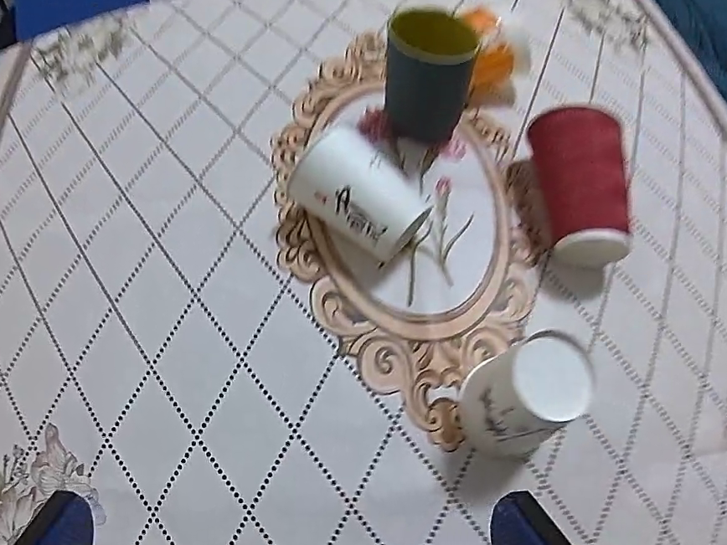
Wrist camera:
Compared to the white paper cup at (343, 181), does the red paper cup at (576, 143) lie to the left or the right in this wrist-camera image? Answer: Right
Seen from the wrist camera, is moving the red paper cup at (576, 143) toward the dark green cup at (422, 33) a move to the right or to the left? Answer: Left
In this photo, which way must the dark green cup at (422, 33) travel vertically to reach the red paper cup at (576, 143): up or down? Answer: Down
